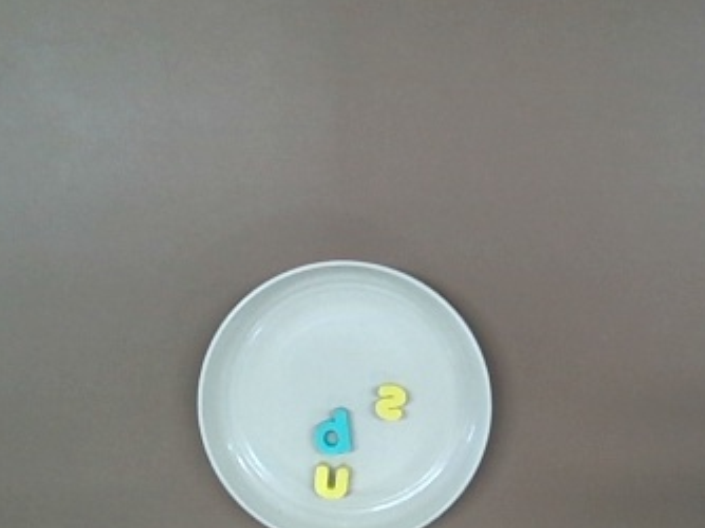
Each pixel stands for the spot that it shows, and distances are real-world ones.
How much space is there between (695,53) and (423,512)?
0.364m

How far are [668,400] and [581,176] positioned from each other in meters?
0.168

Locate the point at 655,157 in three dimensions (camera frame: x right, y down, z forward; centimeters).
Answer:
(20.7, -7.3, 54.2)

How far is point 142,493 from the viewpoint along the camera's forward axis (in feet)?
1.963

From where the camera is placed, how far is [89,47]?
0.582 metres

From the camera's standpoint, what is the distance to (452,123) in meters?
0.557

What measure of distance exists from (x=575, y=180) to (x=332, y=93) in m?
0.175

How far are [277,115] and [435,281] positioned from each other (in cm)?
15.7

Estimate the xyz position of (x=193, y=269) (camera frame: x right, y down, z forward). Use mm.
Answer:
(-109, 4, 584)

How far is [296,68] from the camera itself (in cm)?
56.7

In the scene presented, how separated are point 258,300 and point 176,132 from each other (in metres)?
0.130

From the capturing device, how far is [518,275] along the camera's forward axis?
55.7 centimetres

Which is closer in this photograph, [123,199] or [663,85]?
[663,85]

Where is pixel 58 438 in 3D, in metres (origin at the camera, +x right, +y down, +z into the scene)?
(-0.209, 0.125, 0.603)

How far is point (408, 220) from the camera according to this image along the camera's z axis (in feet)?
1.851

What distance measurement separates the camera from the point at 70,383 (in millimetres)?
599

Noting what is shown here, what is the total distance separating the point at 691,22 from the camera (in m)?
0.534

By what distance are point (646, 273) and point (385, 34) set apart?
0.793ft

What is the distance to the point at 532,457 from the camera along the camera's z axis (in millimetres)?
563
